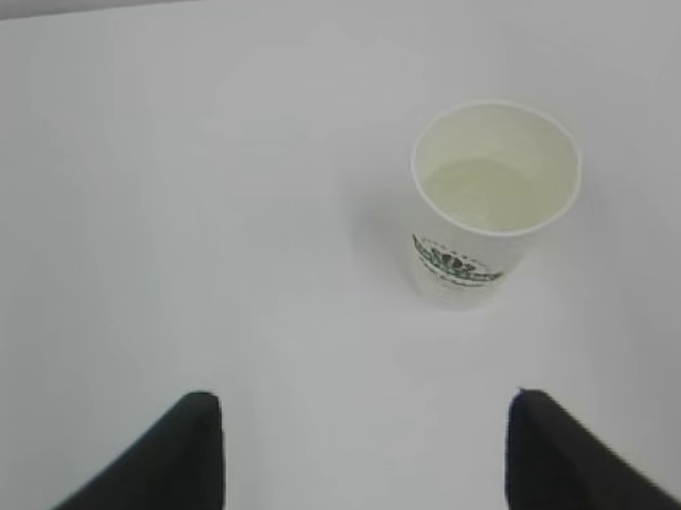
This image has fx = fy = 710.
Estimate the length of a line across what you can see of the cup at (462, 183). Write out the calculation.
Physical span ≈ 7.9 cm
Edge pixels: (416, 142), (531, 243)
Apparent span = √((531 − 416)² + (243 − 142)²) = 153 px
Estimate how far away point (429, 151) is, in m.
0.384
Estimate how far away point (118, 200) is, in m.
0.482
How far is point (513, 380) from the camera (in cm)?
42.8
